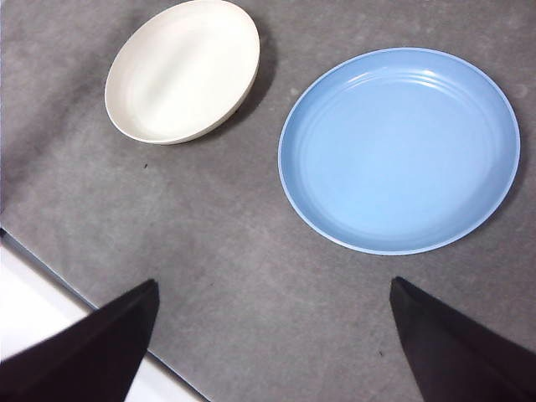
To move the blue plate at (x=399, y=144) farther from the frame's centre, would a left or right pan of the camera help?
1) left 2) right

1

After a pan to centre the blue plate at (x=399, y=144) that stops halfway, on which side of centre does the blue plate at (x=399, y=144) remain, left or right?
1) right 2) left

1

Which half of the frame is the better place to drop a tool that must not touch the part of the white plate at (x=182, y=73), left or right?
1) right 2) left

1

